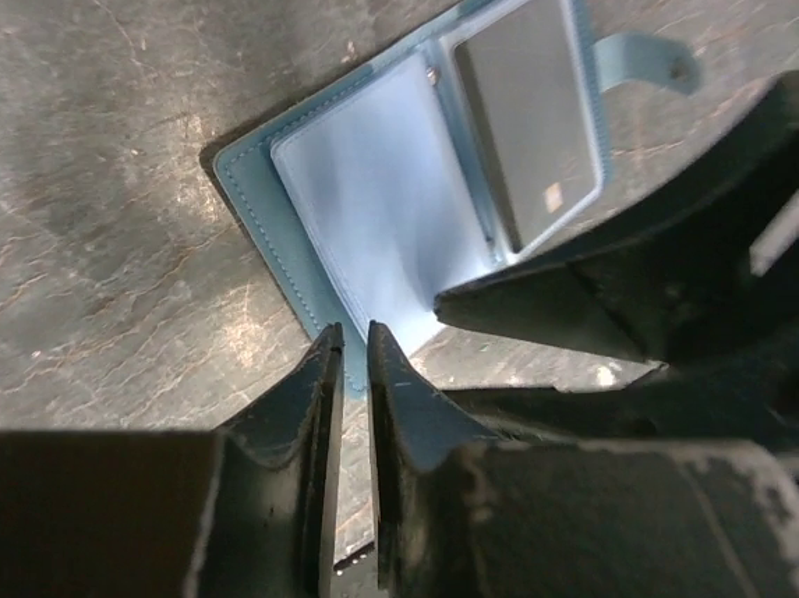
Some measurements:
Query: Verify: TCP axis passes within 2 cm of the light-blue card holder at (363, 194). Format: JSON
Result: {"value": true}
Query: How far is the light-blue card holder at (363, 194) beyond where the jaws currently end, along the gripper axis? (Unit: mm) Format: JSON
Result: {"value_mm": 52}
